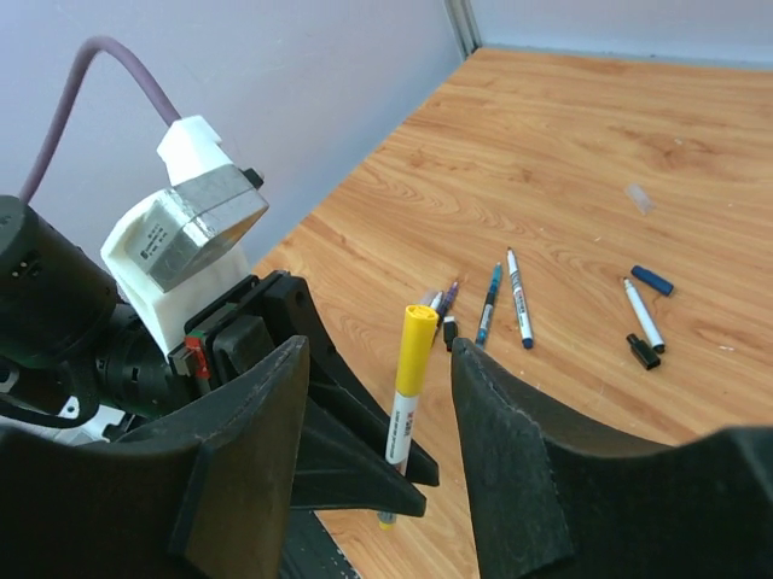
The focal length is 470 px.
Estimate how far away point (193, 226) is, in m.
0.159
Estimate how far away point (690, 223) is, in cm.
47.2
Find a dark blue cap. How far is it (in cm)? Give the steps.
Pixel: (654, 280)
Endpoints: (632, 267), (671, 291)
Size in the image = √((671 - 632)² + (291 - 267)²) = 46 px
True size ≈ 4.1 cm
Depth = focal length × true size / size in the image = 470 × 4.1 / 46 = 41.9 cm
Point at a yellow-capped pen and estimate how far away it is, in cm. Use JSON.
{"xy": [419, 325], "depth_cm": 17.2}
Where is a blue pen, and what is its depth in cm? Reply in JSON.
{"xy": [484, 326], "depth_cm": 49.4}
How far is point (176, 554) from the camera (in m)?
0.061
